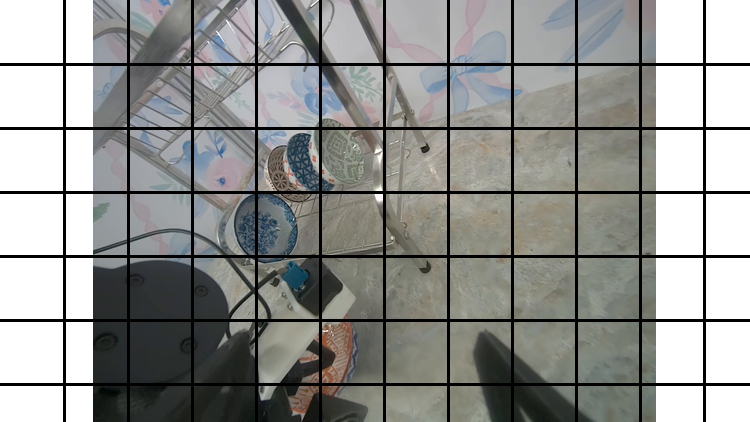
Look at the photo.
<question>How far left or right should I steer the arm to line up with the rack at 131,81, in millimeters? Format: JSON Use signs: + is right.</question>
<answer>{"right_mm": -157}</answer>
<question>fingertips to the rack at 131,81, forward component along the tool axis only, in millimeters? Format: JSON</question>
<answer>{"value_mm": 125}</answer>
